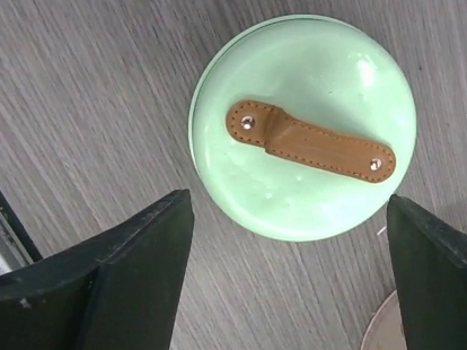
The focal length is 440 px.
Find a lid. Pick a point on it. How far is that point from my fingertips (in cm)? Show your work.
Where the fingertips would meet: at (288, 202), depth ≈ 14.9 cm
Lid: at (310, 66), depth ≈ 18.8 cm
Ahead = object depth - fingertip depth = 18.8 - 14.9 = 3.9 cm
Right of the fingertips ≈ 0.9 cm
Down from the fingertips ≈ -5.3 cm
Distance = √(ahead² + right² + down²) = √(3.9² + 0.9² + (-5.3)²) = 6.6 cm
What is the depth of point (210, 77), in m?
0.191
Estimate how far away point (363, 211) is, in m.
0.218
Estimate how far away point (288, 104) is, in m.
0.191
